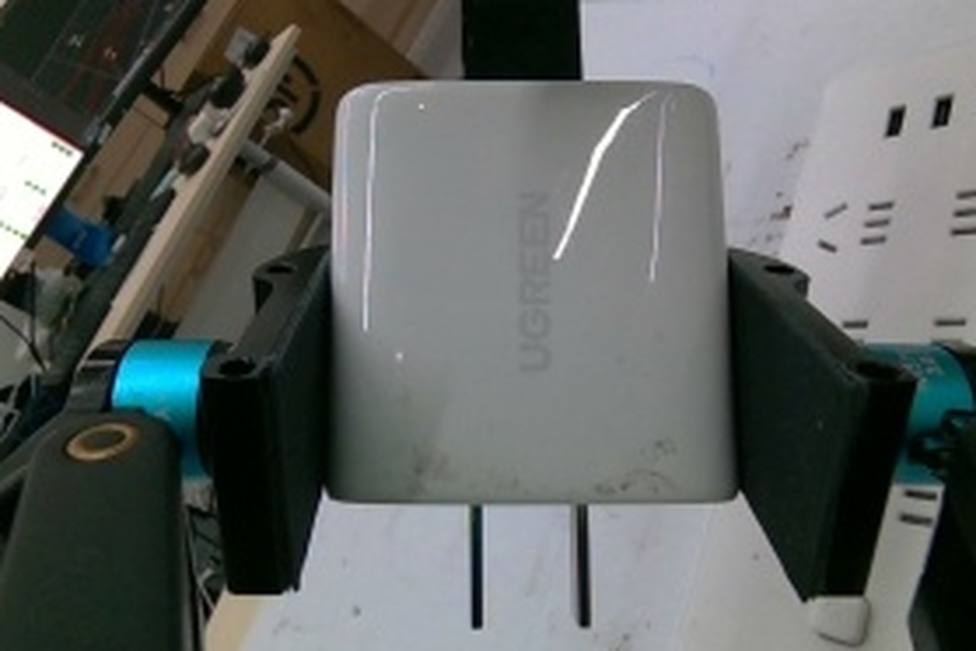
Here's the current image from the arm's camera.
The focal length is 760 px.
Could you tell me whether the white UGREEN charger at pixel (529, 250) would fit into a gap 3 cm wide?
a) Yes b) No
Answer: b
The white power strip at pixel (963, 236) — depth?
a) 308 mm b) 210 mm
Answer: b
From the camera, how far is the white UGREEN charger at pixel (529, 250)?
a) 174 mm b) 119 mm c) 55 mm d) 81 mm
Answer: d
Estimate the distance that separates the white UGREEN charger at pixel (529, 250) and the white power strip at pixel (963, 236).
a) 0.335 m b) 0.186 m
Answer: b
